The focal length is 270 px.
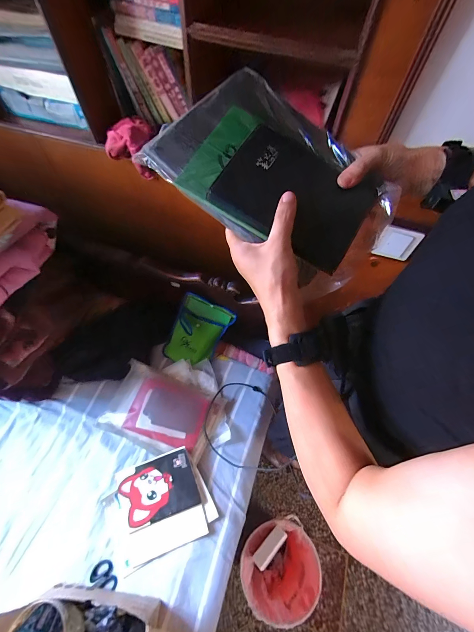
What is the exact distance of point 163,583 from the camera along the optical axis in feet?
2.146

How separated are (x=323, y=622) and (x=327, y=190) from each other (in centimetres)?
151.6

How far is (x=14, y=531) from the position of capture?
69.2 cm

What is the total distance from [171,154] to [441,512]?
0.418m

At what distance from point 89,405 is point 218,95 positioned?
0.866 meters

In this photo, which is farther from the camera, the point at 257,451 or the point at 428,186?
the point at 257,451

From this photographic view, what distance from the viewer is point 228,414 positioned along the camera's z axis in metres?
0.826

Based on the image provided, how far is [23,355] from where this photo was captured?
0.744 metres

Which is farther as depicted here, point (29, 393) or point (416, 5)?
point (29, 393)

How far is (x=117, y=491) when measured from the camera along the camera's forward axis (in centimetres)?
72.7

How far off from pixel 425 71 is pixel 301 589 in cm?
136.8

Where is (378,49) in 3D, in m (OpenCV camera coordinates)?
(0.212, -0.399, 0.410)

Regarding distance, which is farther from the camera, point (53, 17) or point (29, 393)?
point (29, 393)

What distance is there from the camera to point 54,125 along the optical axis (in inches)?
30.54

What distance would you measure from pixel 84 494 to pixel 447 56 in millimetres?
1173

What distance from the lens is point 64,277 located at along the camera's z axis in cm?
82.5

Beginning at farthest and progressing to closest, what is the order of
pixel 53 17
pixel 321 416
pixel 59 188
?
pixel 59 188 → pixel 53 17 → pixel 321 416

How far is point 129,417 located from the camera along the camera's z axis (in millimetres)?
778

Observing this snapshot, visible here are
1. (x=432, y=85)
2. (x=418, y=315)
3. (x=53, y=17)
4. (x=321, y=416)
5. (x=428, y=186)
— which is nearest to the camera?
(x=321, y=416)

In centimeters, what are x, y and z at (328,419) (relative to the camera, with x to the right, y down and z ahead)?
(9.3, 10.6, 27.8)

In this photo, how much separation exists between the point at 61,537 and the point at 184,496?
0.319 m

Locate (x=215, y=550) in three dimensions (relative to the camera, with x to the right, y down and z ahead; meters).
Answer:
(-0.054, 0.583, 0.682)

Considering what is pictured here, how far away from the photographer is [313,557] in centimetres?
98.5
